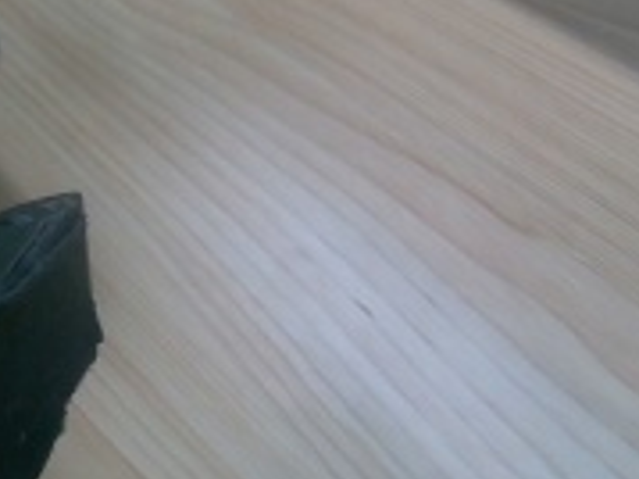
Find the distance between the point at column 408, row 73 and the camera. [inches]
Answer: Approx. 9.8 inches
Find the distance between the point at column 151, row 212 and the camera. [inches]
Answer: Approx. 9.2 inches
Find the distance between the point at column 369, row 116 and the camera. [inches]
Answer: Approx. 9.5 inches
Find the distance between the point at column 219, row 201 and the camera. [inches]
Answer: Approx. 9.2 inches
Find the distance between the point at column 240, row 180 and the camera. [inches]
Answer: Approx. 9.3 inches
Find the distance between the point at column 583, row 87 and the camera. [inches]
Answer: Approx. 9.3 inches
